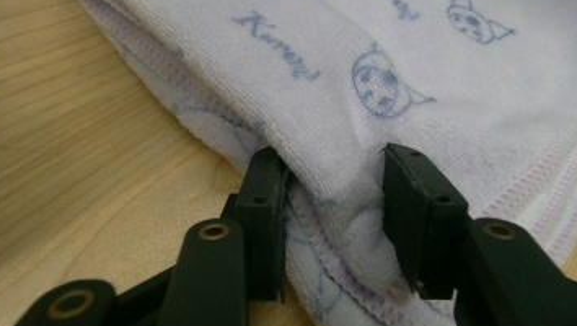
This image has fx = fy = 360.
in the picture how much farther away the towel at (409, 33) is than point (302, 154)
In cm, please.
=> 3.0 centimeters.
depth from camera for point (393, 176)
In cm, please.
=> 8.1 centimeters.
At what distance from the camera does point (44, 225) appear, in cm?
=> 9.7 centimeters.
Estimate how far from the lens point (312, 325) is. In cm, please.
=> 9.9 centimeters.
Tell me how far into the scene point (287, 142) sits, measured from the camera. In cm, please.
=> 8.0 centimeters.
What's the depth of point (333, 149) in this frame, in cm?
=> 8.3 centimeters.
